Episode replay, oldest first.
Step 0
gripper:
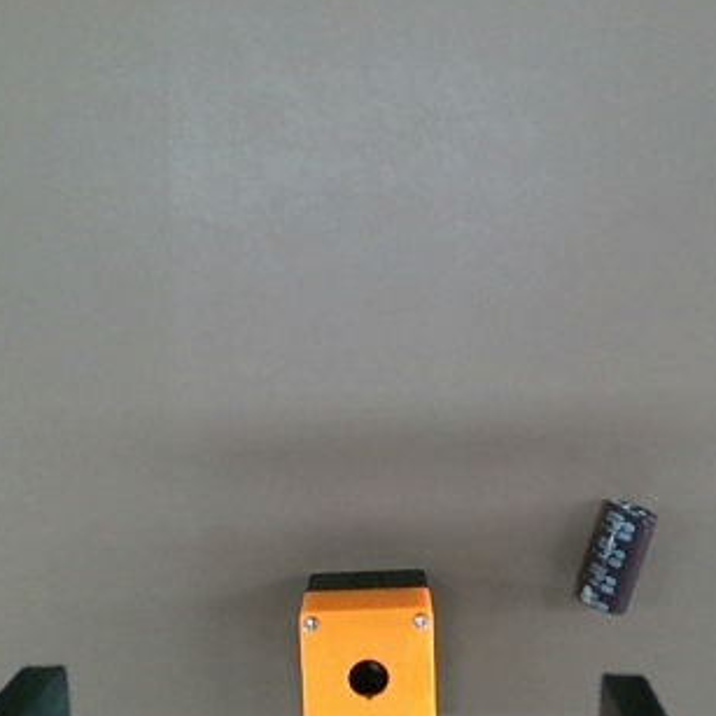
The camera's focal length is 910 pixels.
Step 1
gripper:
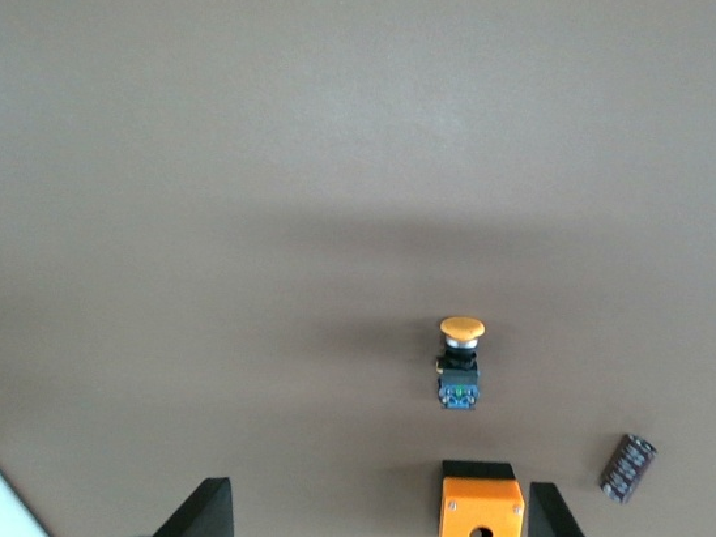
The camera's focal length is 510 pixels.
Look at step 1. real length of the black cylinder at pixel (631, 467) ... 2.5 inches
